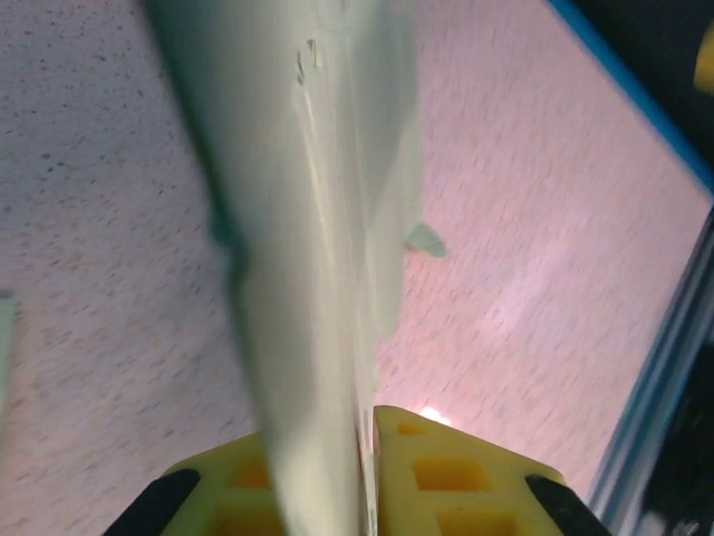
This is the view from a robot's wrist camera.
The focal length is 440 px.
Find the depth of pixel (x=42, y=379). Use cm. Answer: About 23.3 centimeters
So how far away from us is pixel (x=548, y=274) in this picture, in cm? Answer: About 38.9 centimeters
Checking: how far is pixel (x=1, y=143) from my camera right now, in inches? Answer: About 9.9 inches
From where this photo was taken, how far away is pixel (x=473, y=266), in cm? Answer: About 36.0 centimeters
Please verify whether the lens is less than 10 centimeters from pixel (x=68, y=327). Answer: Nope
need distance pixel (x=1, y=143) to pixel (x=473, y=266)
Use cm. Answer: About 33.1 centimeters
